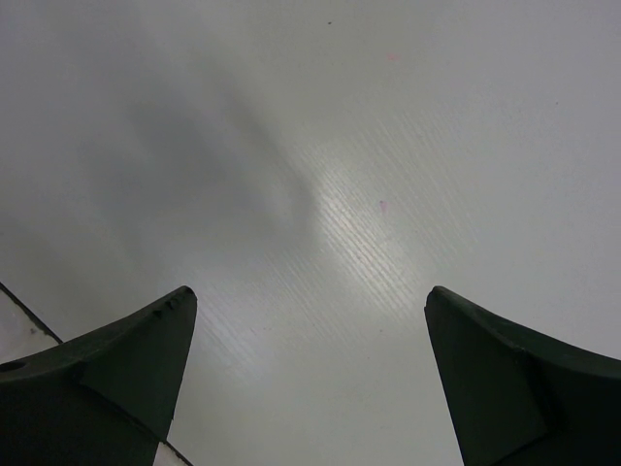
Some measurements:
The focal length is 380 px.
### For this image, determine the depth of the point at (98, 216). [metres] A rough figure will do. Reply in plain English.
Looking through the camera, the point at (98, 216) is about 0.28 m away.

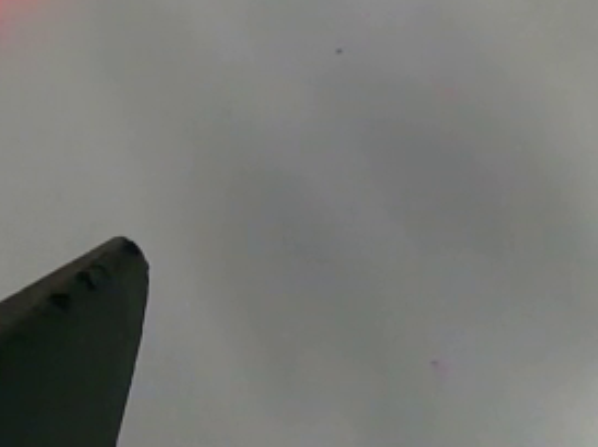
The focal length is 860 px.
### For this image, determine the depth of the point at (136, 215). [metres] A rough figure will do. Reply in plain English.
Looking through the camera, the point at (136, 215) is about 0.39 m away.

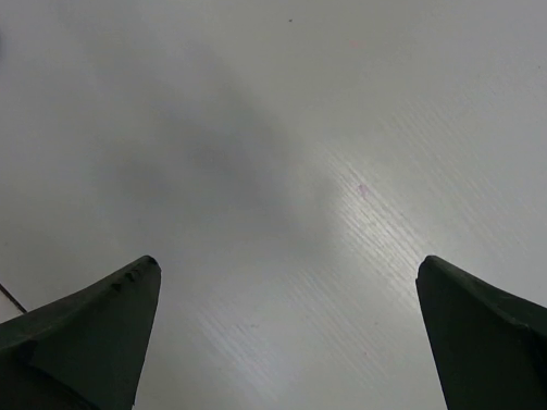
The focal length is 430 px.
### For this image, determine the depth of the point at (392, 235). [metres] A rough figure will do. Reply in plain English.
Looking through the camera, the point at (392, 235) is about 0.33 m away.

